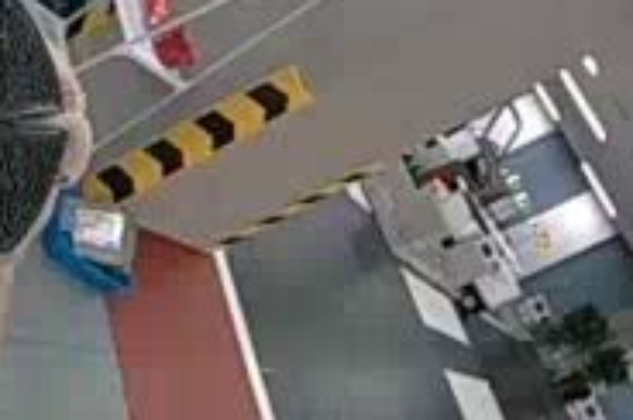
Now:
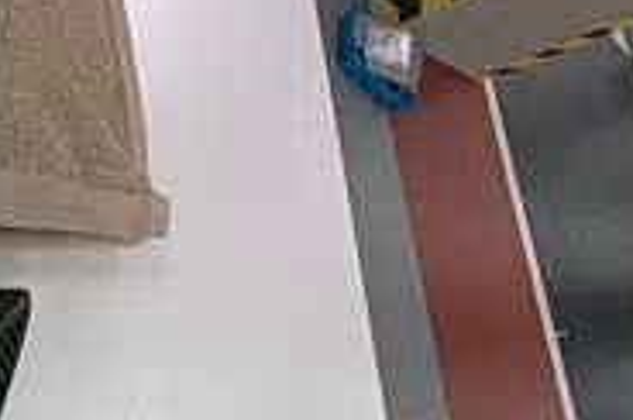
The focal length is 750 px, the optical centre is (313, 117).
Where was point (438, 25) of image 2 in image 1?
[155, 203]
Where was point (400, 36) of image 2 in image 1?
[112, 216]
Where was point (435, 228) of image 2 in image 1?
[159, 414]
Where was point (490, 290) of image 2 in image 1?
out of view
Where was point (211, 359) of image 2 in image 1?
out of view
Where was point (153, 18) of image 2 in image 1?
out of view
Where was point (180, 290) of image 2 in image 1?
out of view
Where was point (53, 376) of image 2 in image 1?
out of view
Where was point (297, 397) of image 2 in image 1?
out of view
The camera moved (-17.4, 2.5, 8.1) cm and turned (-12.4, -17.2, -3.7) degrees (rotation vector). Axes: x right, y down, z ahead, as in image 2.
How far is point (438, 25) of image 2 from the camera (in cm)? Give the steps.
Same point in image 1: (155, 203)
Lens distortion: small
With the camera's turn undone = (155, 203) rotated by (12.4, 17.2, 3.7) degrees = (384, 36)
Parallax in x = 384 - 438 = -54 px
Pixels from centre = 384 - 313 = 71 px
Depth = (focal length · move right - pixels from centre · move ahead) / parallax = (750 · (-17.4) - 71 · 8.1) / (-54) = (-13050 - 575.1) / (-54) = -13625.1 / (-54) = 252.3 cm
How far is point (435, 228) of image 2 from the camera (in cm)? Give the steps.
Same point in image 1: (159, 414)
Lens distortion: small
With the camera's turn undone = (159, 414) rotated by (12.4, 17.2, 3.7) degrees = (377, 232)
Parallax in x = 377 - 435 = -58 px
Pixels from centre = 377 - 313 = 64 px
Depth = (focal length · move right - pixels from centre · move ahead) / parallax = (750 · (-17.4) - 64 · 8.1) / (-58) = (-13050 - 518.4) / (-58) = -13568.4 / (-58) = 233.9 cm
